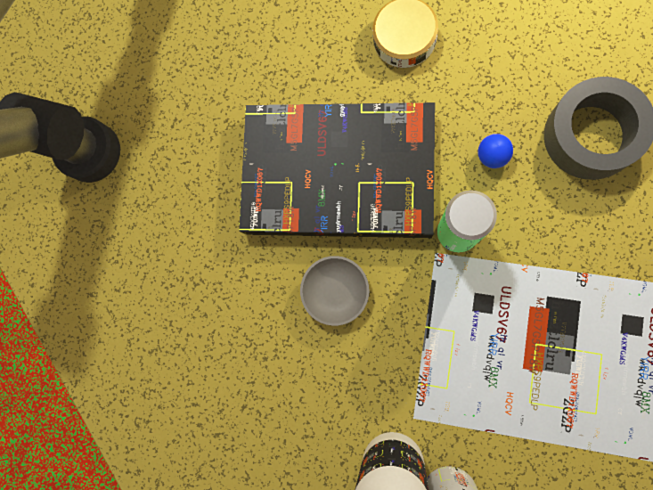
Going by depth from the camera, is the can at (466,221) the nearer one relative to the ball at (495,151)? Yes or no? -> Yes
Work out how far point (490,219) is from the camera's viewpoint. Report lengths in m. -> 0.567 meters
Need depth of the bowl at (334,290) from the camera. Report lengths in m. -> 0.710 meters
